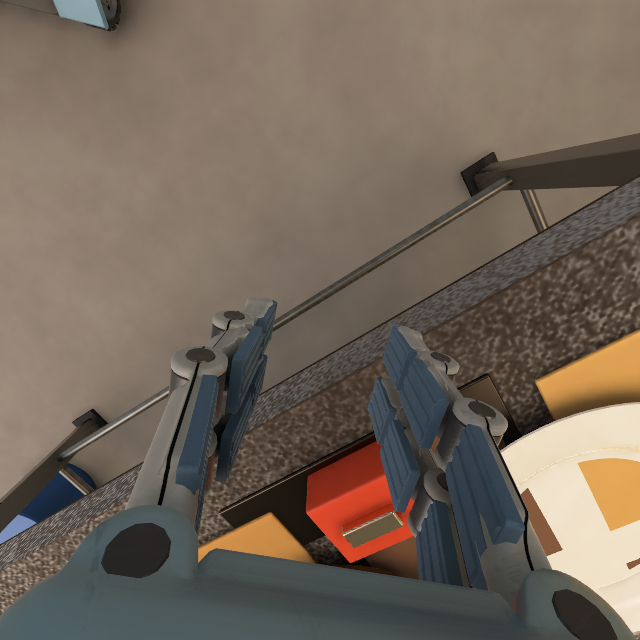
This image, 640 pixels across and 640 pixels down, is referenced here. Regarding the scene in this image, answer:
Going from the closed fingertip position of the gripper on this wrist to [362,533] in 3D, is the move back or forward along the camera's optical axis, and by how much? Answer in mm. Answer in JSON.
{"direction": "forward", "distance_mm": 79}

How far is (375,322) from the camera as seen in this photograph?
1.033 m

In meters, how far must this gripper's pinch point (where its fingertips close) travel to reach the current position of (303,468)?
0.149

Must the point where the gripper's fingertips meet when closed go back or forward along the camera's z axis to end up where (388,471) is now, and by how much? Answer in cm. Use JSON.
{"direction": "back", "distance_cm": 1.9}

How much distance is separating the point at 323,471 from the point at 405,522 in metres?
0.066

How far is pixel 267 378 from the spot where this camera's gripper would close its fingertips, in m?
0.984

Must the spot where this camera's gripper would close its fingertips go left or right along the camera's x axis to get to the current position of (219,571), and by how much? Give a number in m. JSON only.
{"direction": "left", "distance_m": 0.016}

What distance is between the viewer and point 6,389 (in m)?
1.118

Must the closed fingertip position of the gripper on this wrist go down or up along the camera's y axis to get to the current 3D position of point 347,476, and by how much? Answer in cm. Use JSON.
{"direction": "down", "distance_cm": 8.5}

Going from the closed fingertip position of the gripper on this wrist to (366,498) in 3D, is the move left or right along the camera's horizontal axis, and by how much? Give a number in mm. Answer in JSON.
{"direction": "right", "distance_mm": 29}

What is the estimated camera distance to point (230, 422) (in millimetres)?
114

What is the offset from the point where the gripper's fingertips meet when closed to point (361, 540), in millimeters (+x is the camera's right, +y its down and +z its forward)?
(26, 124, 81)

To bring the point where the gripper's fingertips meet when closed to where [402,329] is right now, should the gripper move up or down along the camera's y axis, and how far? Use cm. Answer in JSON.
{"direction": "up", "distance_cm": 2.1}

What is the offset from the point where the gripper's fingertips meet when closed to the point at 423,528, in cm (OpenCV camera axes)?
(2.9, 3.8, -4.5)

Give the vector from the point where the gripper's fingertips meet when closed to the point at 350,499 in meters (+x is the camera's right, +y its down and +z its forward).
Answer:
(0.018, 0.095, 0.079)

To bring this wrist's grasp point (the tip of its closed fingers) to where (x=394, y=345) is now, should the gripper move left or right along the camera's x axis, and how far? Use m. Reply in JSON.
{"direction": "right", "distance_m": 0.031}

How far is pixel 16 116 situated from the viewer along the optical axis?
0.849 m

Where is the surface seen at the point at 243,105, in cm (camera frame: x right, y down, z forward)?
(-19.0, -53.3, 83.9)

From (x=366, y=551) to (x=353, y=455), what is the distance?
67 mm

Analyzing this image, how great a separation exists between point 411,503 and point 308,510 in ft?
0.229
